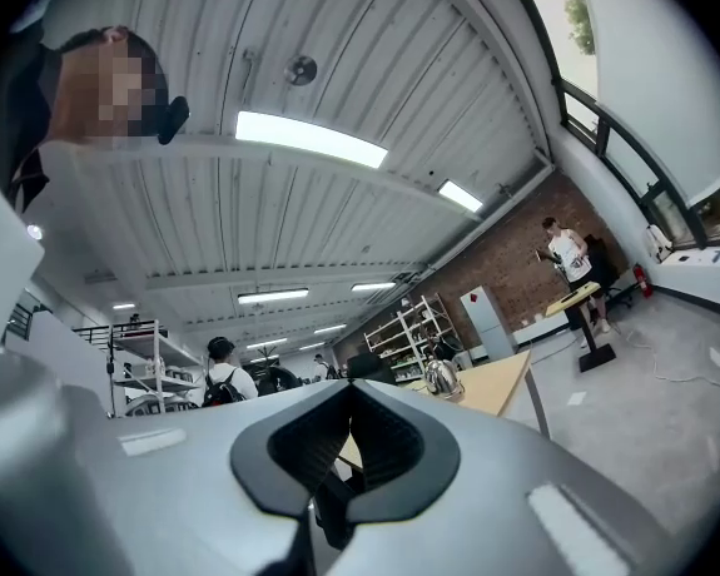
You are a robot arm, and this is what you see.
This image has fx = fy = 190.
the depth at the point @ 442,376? 0.61 m
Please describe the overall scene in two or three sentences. The photograph shows a spacious indoor workspace seen through a wide-angle lens, with a dark gripper in the foreground. Several people are present, including one standing beside a small table on the right and one wearing a backpack on the left. Shelving units line parts of the room beneath a ribbed ceiling fitted with bright rectangular lights.
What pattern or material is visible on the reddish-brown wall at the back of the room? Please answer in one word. Brick
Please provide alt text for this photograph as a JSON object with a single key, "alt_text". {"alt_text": "Wide-angle view past a dark gripper into a bright workshop with shelves, tables and several people."}
